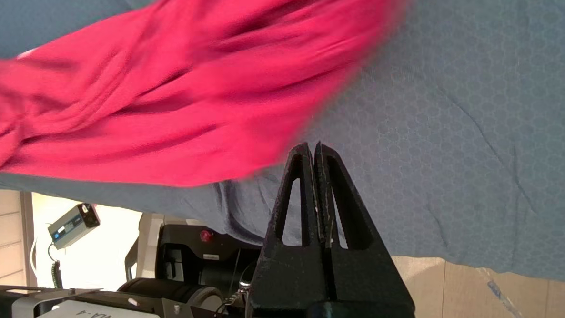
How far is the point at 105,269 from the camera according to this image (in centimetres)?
118.8

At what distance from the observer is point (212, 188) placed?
296mm

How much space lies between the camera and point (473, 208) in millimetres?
221

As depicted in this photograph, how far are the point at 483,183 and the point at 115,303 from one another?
51.7 cm

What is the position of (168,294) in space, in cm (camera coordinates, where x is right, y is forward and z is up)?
(-19.8, 52.6, -23.5)

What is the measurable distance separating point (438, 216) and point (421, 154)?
0.055 m

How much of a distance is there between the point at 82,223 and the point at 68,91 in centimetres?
110.6

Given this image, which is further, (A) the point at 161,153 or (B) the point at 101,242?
(B) the point at 101,242

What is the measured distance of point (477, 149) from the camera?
0.206 meters

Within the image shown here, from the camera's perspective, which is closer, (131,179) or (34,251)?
(131,179)

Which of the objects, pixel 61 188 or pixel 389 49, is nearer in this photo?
pixel 389 49

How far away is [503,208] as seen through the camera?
0.701ft

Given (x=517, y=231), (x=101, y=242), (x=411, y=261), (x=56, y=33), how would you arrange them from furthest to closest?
(x=101, y=242) > (x=411, y=261) > (x=56, y=33) > (x=517, y=231)

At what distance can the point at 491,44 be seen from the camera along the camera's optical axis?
181 millimetres

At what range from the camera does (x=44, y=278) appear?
1322mm

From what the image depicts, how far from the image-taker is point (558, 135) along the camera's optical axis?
0.187 metres

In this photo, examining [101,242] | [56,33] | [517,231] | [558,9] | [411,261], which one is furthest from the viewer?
[101,242]

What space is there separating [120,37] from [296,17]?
0.135 m

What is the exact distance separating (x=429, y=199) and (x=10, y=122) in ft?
1.222

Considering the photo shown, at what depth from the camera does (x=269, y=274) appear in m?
0.075

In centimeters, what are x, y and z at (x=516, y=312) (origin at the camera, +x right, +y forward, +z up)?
(57.1, 72.4, -37.5)

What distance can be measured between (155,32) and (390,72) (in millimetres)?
166

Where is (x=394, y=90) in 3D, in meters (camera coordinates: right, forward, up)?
(0.074, 0.201, 0.046)
